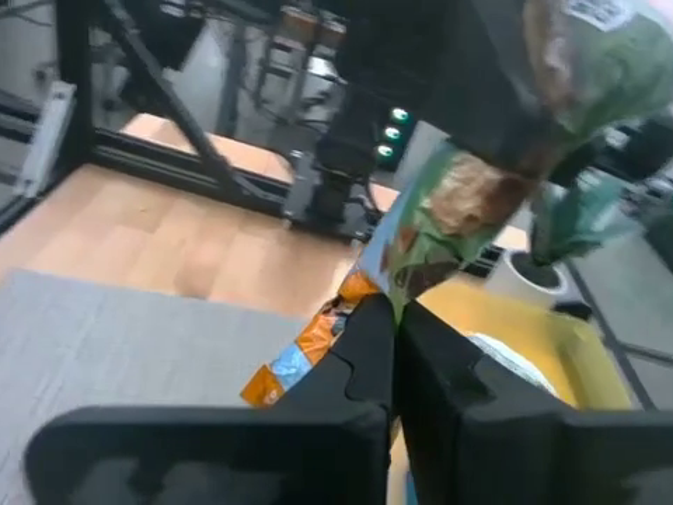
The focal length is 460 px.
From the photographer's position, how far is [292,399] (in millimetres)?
62

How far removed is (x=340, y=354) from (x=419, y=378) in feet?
0.047

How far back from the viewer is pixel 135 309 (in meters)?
0.482

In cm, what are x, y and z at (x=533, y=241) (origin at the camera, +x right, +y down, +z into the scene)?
(26.8, -1.4, 61.0)

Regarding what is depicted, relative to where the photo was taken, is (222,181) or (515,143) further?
(222,181)

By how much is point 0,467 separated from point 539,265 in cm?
61.4

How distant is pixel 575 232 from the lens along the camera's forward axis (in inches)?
22.60

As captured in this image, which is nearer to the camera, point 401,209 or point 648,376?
point 401,209

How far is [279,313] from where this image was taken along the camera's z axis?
53.8cm

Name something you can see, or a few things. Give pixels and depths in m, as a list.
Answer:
- bar (460,211): 0.088 m

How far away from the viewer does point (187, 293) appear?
20.43 inches

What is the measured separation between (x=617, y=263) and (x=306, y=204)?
9.353ft

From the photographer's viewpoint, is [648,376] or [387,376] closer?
[387,376]

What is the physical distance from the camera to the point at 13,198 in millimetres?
548

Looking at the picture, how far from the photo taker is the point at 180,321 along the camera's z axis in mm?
485

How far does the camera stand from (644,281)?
2.771m

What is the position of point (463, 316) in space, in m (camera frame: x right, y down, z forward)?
(0.173, 0.087, 0.614)

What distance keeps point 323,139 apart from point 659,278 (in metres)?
3.093
